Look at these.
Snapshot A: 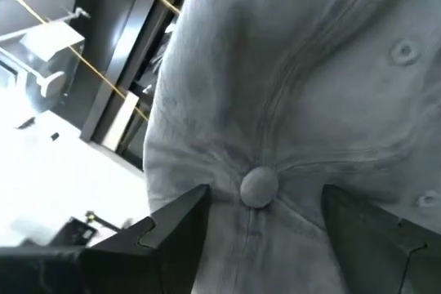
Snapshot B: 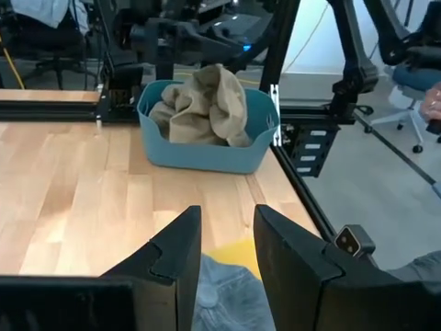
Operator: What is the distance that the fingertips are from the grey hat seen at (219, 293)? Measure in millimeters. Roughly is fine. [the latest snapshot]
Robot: 117
